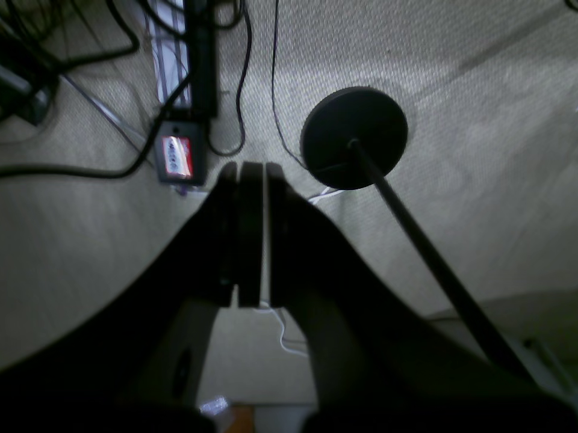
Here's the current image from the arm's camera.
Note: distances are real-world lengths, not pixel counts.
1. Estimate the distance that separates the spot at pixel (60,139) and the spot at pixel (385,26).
Approx. 69 centimetres
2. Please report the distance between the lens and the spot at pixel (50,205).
Approx. 76 centimetres
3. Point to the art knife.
I can't find the art knife in this picture.
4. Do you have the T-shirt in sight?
Nope
